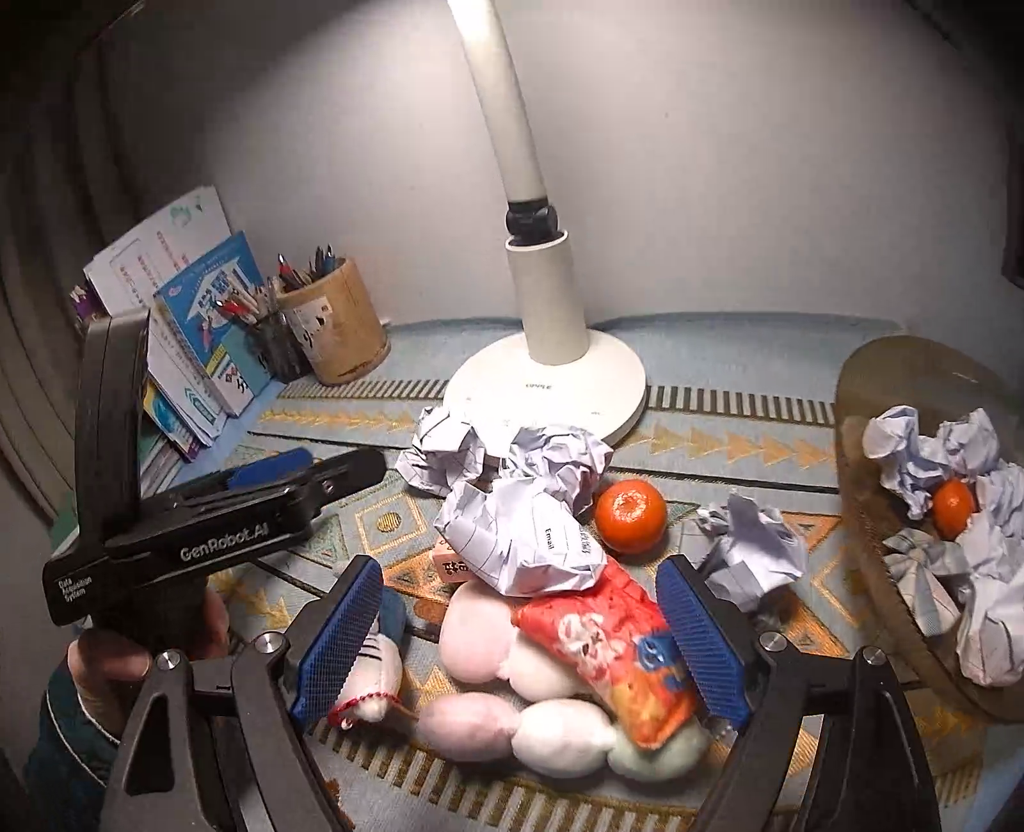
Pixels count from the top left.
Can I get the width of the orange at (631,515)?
1.5 inches
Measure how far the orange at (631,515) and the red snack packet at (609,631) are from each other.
3.0 inches
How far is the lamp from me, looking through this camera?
12.0 inches
